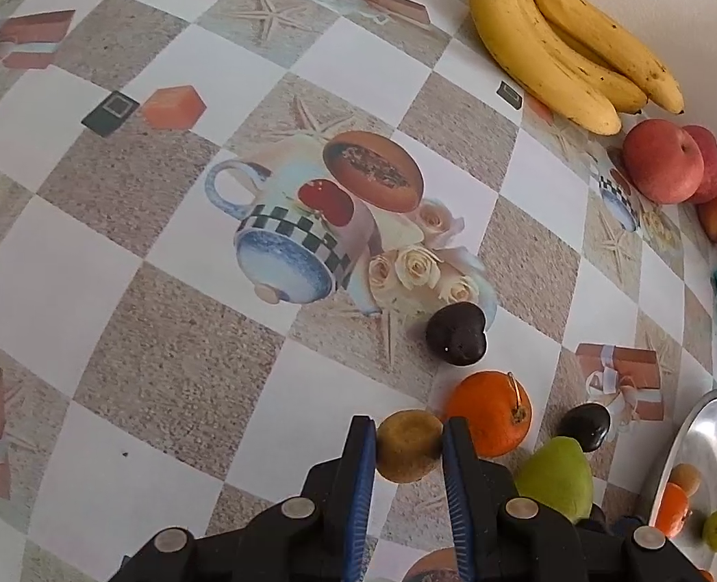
Tell me the distance from the viewpoint to the point at (650, 486).
around 189 mm
What's the distance to the point at (376, 84) from the camera position?
around 215 mm
How far off is the point at (255, 310) from whoever took this picture?
around 163 mm
Tell me: the point at (644, 246) or the point at (77, 416), which is nearer the camera?
the point at (77, 416)
I'd like to know the distance between the point at (644, 246) and the point at (255, 310).
around 279 mm
Please tell me the depth of the point at (287, 2) as seen from the camera.
around 212 mm
